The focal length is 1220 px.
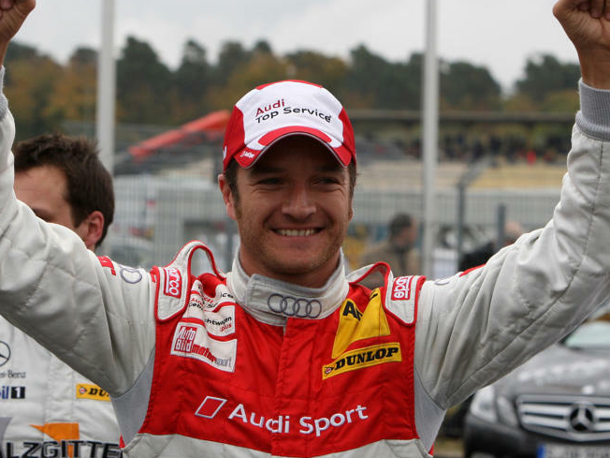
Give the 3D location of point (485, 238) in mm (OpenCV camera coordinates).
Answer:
(1703, 89, 11492)

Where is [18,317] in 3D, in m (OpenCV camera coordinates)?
(-0.51, 0.16, 2.18)

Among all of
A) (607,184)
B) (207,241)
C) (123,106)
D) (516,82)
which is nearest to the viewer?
(607,184)

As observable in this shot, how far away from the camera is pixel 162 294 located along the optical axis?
2.35 meters

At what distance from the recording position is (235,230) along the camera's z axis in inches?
395

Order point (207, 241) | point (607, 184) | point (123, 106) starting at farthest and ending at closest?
point (123, 106) → point (207, 241) → point (607, 184)

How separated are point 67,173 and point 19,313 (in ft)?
3.28

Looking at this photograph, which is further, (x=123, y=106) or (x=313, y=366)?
(x=123, y=106)

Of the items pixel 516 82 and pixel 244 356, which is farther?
pixel 516 82

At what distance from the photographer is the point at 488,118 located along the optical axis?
56372 mm

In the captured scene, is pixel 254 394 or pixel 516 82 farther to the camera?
pixel 516 82

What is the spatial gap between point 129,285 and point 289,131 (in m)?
0.43

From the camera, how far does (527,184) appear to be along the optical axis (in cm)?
2947

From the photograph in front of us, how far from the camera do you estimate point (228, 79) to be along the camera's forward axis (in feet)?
184

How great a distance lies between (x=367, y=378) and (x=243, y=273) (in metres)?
0.32

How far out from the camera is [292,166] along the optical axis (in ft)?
7.61

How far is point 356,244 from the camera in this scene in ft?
35.6

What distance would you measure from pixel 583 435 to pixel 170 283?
5.31m

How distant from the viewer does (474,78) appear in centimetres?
6353

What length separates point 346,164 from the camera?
2318mm

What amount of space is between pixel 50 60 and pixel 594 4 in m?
43.9

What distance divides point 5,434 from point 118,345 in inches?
30.1

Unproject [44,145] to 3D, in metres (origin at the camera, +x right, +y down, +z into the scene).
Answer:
(-0.68, -0.22, 3.17)
